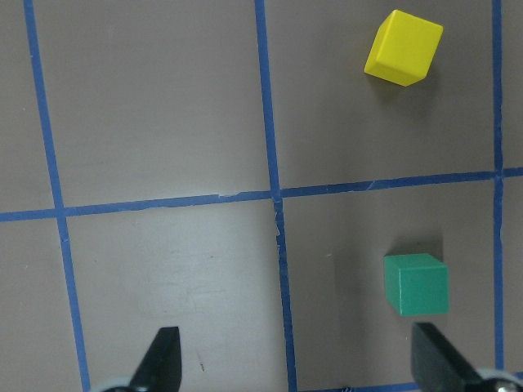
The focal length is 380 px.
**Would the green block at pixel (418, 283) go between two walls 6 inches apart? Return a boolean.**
True

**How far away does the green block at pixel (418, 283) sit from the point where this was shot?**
14.6 inches.

